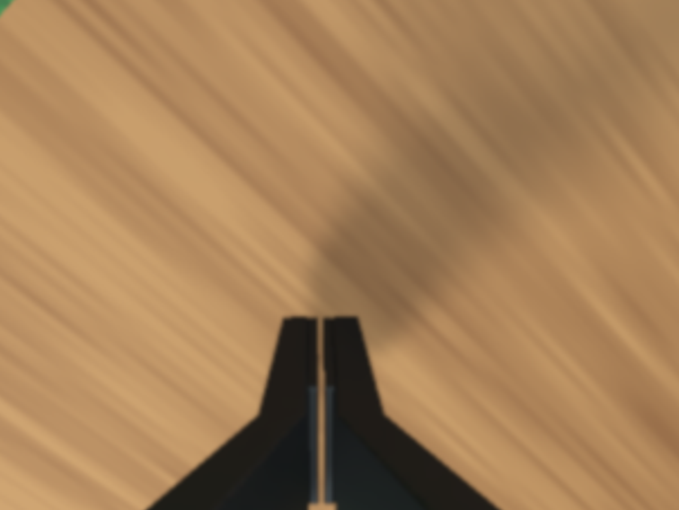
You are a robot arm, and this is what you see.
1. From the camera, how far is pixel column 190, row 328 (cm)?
12.2
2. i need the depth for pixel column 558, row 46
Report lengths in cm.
10.5
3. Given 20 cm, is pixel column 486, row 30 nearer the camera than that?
yes
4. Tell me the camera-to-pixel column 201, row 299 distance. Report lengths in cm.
12.0
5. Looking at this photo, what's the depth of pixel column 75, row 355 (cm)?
12.3
